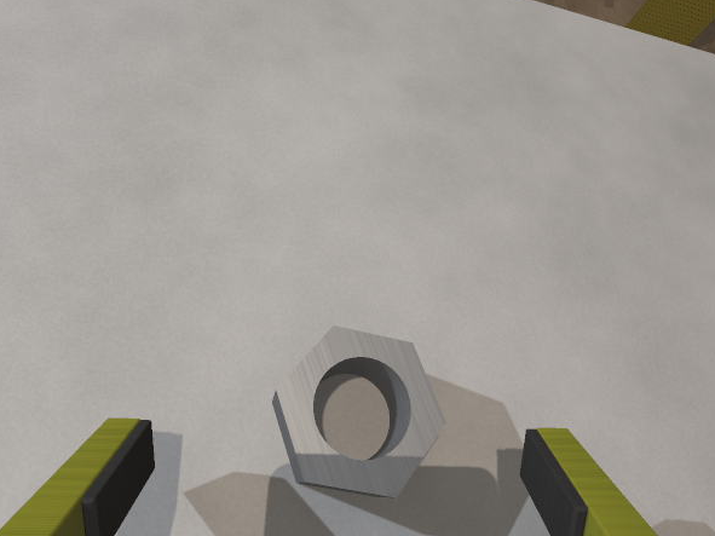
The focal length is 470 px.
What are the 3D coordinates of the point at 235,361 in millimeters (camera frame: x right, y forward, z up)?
(-29, 115, -22)

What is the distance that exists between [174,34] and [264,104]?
0.127 ft

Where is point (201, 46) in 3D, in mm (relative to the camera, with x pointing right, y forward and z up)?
(-51, 154, 72)

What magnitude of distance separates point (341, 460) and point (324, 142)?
95 millimetres

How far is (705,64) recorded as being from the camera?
0.21 meters

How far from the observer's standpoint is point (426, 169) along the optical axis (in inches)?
5.99

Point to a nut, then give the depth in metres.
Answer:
(399, 396), 0.108 metres

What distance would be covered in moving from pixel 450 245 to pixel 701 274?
89 mm

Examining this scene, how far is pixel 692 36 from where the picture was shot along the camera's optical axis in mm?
1265

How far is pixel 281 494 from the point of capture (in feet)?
0.34

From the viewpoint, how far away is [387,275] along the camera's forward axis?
5.24 inches

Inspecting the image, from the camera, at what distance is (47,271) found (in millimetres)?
114

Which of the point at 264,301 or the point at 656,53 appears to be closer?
the point at 264,301

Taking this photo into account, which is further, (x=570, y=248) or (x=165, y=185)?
(x=570, y=248)

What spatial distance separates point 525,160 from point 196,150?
0.353 ft

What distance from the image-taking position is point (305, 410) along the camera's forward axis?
3.81 inches

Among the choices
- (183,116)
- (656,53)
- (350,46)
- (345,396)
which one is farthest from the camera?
(656,53)

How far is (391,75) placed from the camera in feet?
0.55
